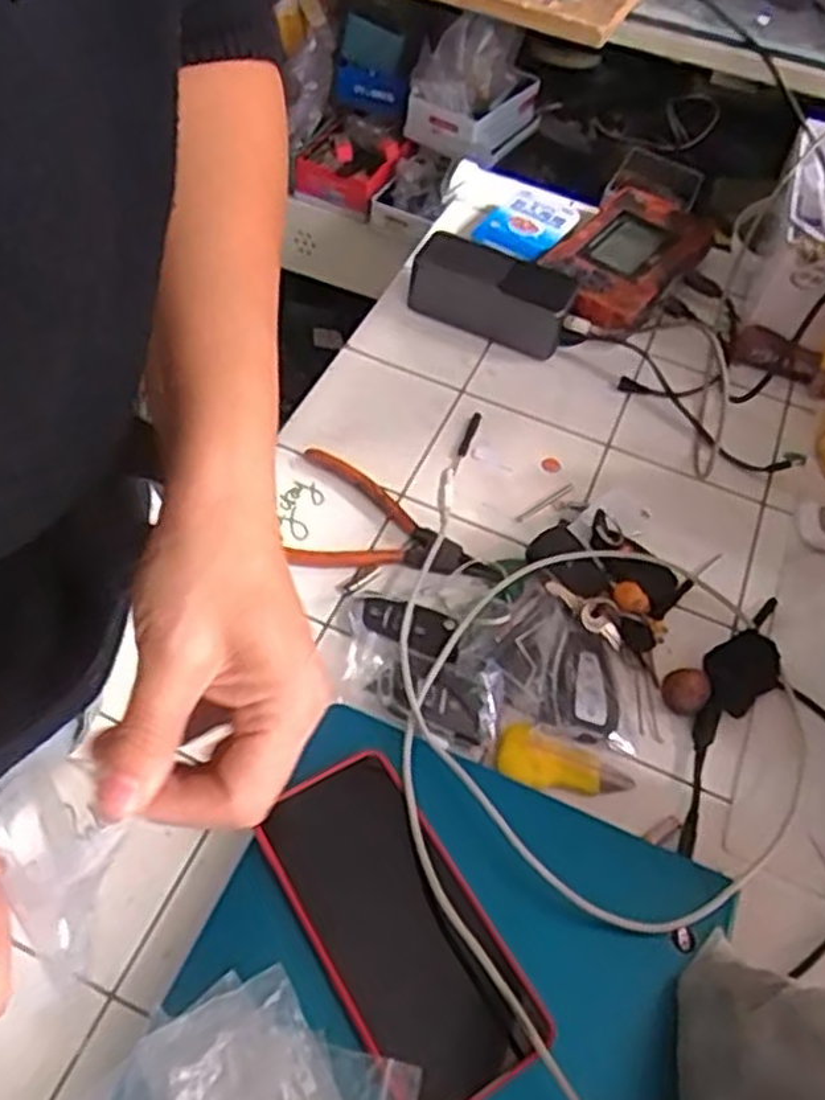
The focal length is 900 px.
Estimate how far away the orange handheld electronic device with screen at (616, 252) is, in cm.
78.6
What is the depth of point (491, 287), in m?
0.709
